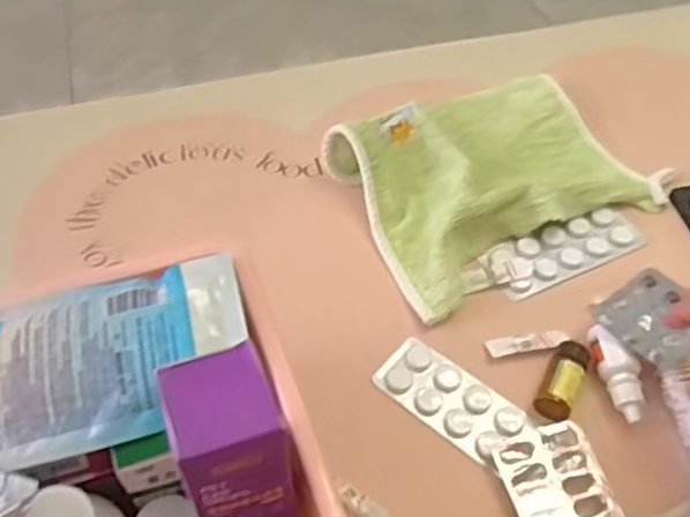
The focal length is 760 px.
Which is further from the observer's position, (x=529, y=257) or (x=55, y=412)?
(x=529, y=257)

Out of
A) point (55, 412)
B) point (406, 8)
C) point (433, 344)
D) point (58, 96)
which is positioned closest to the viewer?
point (55, 412)

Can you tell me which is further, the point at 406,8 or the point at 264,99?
the point at 406,8

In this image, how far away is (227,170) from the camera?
60.2cm

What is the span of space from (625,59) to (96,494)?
1.998 ft

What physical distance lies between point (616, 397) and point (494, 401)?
2.84 inches

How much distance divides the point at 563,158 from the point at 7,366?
0.444m

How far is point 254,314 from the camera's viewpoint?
0.388 m

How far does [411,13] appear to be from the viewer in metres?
1.624

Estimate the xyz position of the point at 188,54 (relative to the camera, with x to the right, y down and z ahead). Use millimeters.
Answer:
(-304, -397, 1452)

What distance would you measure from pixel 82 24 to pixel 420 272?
100.4cm

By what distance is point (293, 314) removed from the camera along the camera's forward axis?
0.515 meters

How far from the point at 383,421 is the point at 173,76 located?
1102 mm

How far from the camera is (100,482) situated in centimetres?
37.3

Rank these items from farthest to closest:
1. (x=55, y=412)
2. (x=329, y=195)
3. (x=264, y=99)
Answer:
(x=264, y=99)
(x=329, y=195)
(x=55, y=412)

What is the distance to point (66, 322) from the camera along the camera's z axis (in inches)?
14.74

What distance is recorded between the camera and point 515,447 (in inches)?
17.88

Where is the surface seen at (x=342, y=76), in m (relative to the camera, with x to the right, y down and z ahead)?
(-0.003, -0.169, 0.702)

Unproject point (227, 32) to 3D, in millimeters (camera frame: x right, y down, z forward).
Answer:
(-235, -454, 1502)

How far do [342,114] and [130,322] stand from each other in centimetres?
34.8

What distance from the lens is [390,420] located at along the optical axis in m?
0.472

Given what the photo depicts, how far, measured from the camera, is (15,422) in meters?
0.350

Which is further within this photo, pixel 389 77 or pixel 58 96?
pixel 58 96
